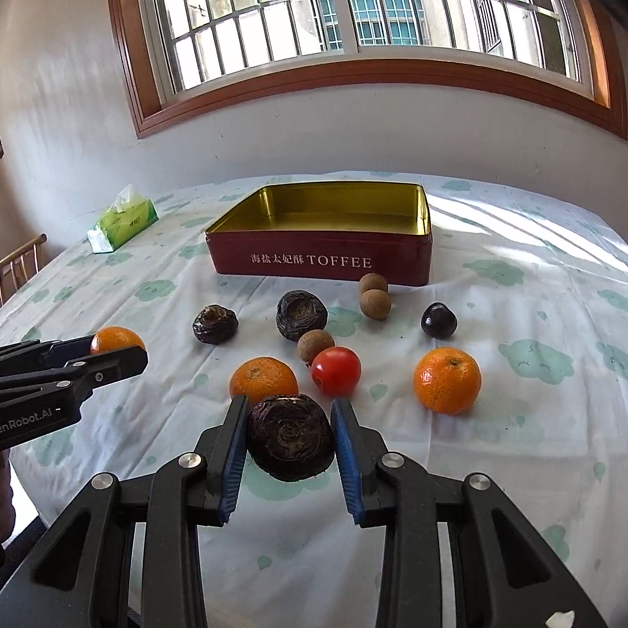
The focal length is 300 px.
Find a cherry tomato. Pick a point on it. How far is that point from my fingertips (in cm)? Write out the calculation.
Where the fingertips would meet: pixel (292, 411), depth ≈ 12.9 cm
Cherry tomato: pixel (336, 369), depth ≈ 17.3 cm
Ahead = object depth - fingertip depth = 17.3 - 12.9 = 4.4 cm
Right of the fingertips ≈ 2.6 cm
Down from the fingertips ≈ -1.3 cm
Straight-line distance = sqrt(ahead^2 + right^2 + down^2) = sqrt(4.4^2 + 2.6^2 + (-1.3)^2) = 5.3 cm
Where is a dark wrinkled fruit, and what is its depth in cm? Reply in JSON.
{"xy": [291, 441], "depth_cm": 10.0}
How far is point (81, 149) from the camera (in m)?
0.947
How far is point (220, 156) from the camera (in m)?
0.794
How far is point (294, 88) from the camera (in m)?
0.572
